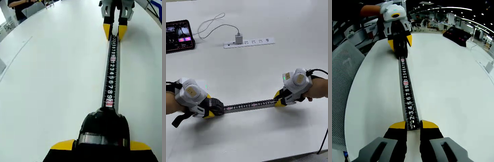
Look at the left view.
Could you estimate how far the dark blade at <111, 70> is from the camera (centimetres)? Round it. Around 20 centimetres.
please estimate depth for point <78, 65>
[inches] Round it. Around 9 inches.
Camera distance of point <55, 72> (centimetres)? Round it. Around 24 centimetres.
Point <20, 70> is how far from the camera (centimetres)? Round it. Around 29 centimetres.
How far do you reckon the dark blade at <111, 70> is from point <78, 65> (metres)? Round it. Around 0.08 metres.
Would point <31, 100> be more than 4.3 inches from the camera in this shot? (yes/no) Yes.
